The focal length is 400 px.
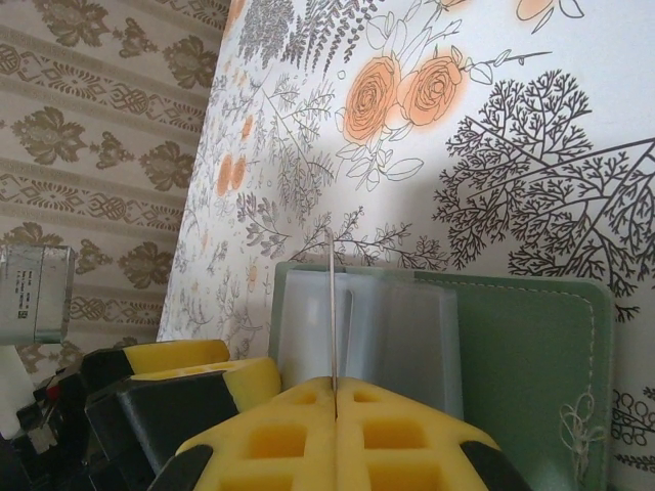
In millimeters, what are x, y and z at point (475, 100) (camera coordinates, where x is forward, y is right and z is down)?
(130, 47, -47)

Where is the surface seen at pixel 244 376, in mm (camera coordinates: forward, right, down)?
(160, -35, 53)

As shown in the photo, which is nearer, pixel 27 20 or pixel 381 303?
pixel 381 303

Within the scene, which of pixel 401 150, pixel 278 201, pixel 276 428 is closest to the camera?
pixel 276 428

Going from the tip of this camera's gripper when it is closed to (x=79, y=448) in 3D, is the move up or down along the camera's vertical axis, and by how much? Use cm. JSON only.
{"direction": "down", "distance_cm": 4.5}

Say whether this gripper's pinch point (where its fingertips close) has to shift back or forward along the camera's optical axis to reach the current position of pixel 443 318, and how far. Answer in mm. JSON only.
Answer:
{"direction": "forward", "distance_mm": 20}

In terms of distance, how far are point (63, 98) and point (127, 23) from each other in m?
0.121

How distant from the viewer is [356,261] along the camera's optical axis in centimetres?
17.2

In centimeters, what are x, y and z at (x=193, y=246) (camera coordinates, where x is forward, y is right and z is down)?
(42.1, -14.4, 0.1)

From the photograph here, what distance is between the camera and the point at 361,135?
0.603ft

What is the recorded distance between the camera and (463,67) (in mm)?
138

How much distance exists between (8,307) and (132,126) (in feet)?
1.369

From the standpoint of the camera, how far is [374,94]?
0.181 m

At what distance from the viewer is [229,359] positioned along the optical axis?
27.8 cm

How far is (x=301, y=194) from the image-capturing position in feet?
0.745

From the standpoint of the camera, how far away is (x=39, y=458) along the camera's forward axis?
0.144 metres

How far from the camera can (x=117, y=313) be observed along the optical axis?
1.819 ft

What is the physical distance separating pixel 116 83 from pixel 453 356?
54.1 centimetres

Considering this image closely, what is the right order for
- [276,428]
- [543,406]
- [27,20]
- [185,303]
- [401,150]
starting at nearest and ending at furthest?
[276,428]
[543,406]
[401,150]
[185,303]
[27,20]

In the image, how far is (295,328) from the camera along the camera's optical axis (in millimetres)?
180

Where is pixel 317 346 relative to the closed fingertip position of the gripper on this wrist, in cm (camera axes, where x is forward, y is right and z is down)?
(6.6, -0.6, 0.5)

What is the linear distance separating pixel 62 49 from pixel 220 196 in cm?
29.7

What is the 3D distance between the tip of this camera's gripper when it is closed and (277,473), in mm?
37

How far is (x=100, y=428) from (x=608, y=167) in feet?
0.557

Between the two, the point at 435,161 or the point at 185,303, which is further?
the point at 185,303

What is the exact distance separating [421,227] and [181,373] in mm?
107

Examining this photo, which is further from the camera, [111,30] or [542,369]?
[111,30]
